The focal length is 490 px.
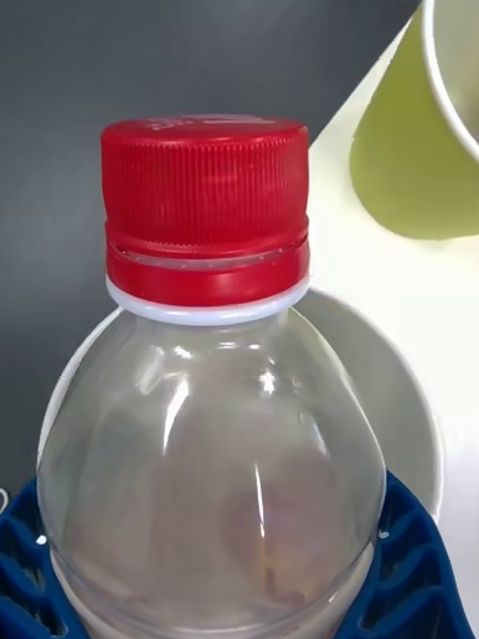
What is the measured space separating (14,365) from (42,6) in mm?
968

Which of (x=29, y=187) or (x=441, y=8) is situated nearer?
(x=441, y=8)

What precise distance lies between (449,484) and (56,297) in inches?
40.73

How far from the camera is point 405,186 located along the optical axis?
37.8 cm

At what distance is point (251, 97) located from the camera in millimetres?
1242

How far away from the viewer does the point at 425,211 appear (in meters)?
0.391

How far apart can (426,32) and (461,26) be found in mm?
157

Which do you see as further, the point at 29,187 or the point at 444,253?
the point at 29,187

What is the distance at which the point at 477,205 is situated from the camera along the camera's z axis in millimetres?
318

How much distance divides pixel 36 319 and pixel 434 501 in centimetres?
117.2

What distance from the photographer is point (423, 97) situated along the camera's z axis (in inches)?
10.87

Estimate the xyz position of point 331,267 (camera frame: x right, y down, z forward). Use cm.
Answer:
(9.2, -5.2, 49.0)

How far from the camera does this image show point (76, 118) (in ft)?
4.093

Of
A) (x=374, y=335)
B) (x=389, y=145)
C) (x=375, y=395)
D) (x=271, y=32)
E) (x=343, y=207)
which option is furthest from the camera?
(x=271, y=32)

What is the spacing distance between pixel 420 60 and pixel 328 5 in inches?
46.95

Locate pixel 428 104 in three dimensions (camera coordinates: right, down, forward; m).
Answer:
(0.107, -0.122, 0.275)

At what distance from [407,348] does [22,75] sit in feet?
4.148

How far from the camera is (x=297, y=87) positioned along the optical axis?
48.94 inches

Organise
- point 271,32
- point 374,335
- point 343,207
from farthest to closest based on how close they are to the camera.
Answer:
point 271,32 → point 343,207 → point 374,335

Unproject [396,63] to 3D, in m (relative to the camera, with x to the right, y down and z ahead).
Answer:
(0.103, -0.167, 0.315)

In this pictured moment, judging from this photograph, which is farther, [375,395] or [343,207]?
[343,207]

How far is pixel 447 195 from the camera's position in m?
0.334

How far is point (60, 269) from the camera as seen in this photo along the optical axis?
4.078ft
